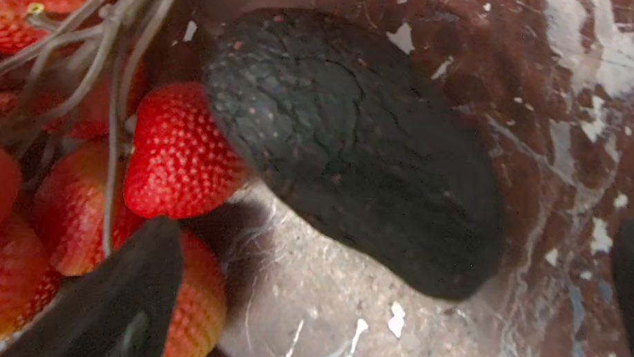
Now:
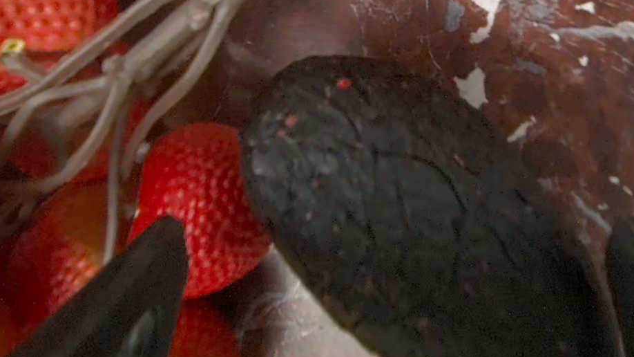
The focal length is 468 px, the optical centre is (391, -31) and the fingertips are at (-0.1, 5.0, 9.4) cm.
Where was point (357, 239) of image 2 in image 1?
[285, 121]
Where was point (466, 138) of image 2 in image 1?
[372, 50]
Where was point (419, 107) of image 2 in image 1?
[335, 31]
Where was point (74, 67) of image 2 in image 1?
[79, 18]
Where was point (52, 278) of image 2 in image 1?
[67, 204]
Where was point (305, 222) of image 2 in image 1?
[250, 117]
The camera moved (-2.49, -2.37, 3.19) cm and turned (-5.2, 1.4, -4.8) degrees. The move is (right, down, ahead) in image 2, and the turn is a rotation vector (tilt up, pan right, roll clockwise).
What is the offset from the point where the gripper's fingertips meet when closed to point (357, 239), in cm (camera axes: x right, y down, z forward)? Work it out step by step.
Same point in image 1: (285, 121)
Lens distortion: small
Corrected for the turn = (285, 121) rotated by (5.2, -1.4, 4.8) degrees = (265, 66)
Shift in y = 66 - 239 = -173 px
Pixels from centre = 66 - (-31) = 97 px
Depth = (focal length × move down - pixels from centre × move ahead) / shift = (468 × (-2.37) - 97 × 3.19) / (-173) = (-1109.16 - 309.43) / (-173) = -1418.59 / (-173) = 8.2 cm
Right of the camera ≈ -0.6 cm
Down from the camera ≈ 4.4 cm
From the fingertips = (right, down, depth) - fingertips = (-0.6, 4.4, 8.2) - (-0.1, 5.0, 9.4) = (-0.5, -0.6, -1.2) cm
Between the fingers? maybe
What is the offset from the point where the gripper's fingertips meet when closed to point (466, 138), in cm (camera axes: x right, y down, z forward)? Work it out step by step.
Same point in image 1: (372, 50)
Lens distortion: small
Corrected for the turn = (372, 50) rotated by (5.2, -1.4, 4.8) degrees = (356, 5)
Shift in y = 5 - 138 = -133 px
Pixels from centre = 5 - (-31) = 36 px
Depth = (focal length × move down - pixels from centre × move ahead) / shift = (468 × (-2.37) - 36 × 3.19) / (-133) = (-1109.16 - 114.84) / (-133) = -1224 / (-133) = 9.2 cm
Right of the camera ≈ 1.5 cm
Down from the camera ≈ 3.1 cm
From the fingertips = (right, down, depth) - fingertips = (1.5, 3.1, 9.2) - (-0.1, 5.0, 9.4) = (1.6, -1.9, -0.2) cm
Between the fingers? no
